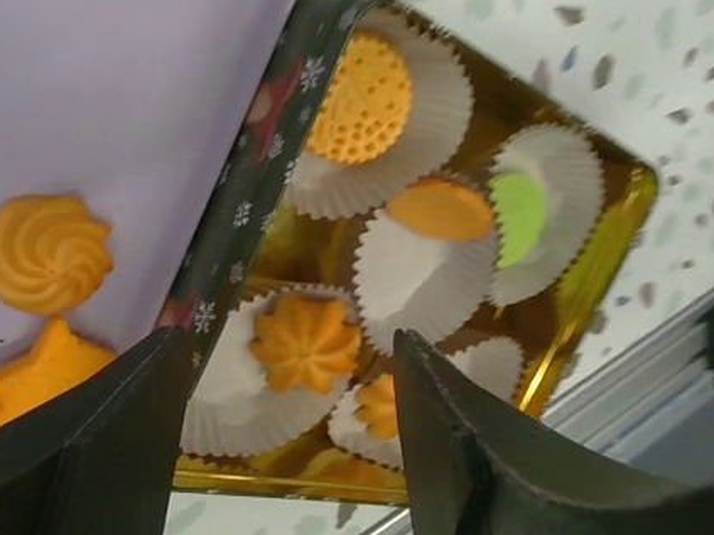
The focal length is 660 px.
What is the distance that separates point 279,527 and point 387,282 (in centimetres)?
13.5

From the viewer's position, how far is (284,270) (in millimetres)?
245

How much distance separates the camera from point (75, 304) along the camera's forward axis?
0.719 ft

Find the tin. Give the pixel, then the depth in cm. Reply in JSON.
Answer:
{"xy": [232, 228], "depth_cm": 20.7}

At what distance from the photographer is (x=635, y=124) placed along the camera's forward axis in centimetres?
33.9

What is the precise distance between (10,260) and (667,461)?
0.45 m

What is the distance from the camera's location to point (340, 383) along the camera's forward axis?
0.26 metres

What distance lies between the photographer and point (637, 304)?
1.307 ft

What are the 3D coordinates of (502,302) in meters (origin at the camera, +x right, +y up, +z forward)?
(0.065, -0.016, 0.303)

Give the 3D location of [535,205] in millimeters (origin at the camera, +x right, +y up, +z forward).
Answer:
(81, 29, 304)

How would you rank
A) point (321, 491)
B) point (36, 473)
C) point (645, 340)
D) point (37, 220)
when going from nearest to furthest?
point (36, 473) → point (37, 220) → point (321, 491) → point (645, 340)

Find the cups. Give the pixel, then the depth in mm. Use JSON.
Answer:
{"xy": [407, 279], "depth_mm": 283}

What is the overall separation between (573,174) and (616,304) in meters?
0.13

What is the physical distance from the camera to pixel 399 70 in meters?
0.23

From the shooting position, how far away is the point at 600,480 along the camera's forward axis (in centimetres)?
6.8

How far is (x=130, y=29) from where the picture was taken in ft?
0.66

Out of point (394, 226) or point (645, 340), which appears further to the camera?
point (645, 340)

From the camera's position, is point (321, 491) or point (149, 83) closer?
point (149, 83)
